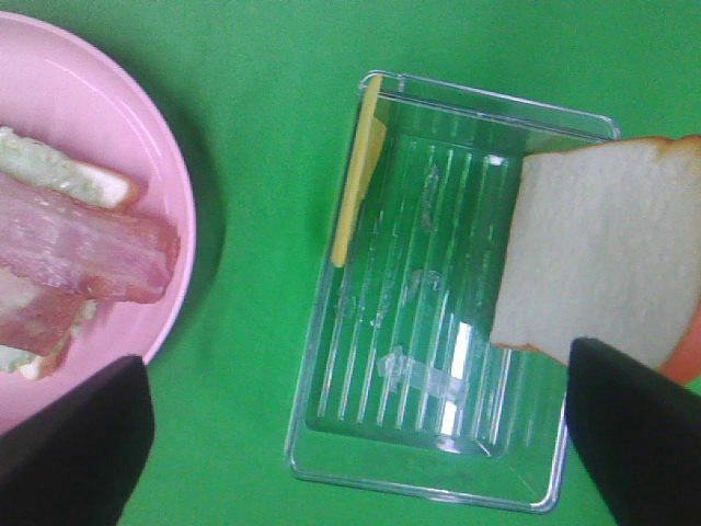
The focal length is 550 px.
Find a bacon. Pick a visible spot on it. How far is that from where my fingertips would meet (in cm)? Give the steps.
Where the fingertips would meet: pixel (351, 385), depth ~ 12.0 cm
Bacon: pixel (64, 243), depth ~ 26.6 cm
Ahead = object depth - fingertip depth = 26.6 - 12.0 = 14.6 cm
Right of the fingertips ~ -13.8 cm
Down from the fingertips ~ -3.1 cm
Straight-line distance = sqrt(ahead**2 + right**2 + down**2) = sqrt(14.6**2 + (-13.8)**2 + (-3.1)**2) = 20.3 cm
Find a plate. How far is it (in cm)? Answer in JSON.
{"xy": [67, 95], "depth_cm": 28.5}
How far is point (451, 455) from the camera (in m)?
0.311
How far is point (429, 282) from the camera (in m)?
0.313
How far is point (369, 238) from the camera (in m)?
0.310
